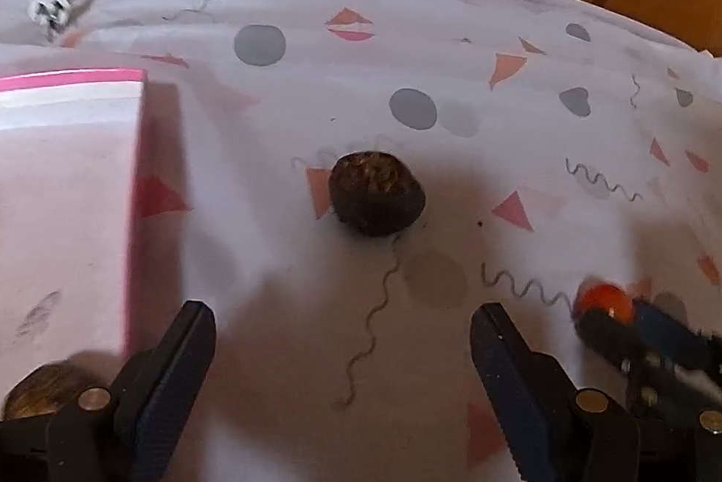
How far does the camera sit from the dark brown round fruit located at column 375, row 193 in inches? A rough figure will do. 8 in.
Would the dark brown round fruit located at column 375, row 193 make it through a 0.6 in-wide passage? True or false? False.
